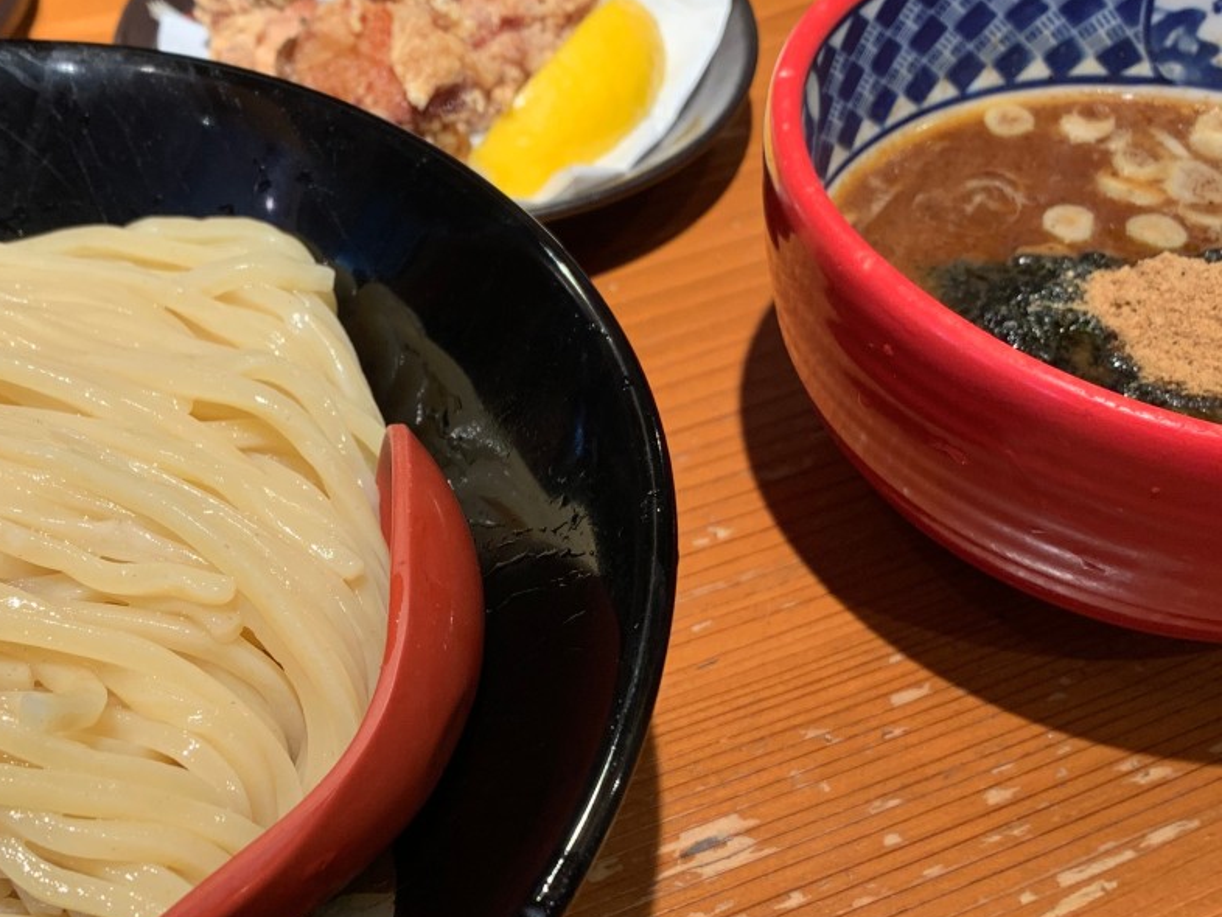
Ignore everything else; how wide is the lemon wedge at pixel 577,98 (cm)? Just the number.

2.7

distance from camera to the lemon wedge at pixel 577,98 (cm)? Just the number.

51.4

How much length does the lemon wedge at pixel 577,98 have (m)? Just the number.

0.059

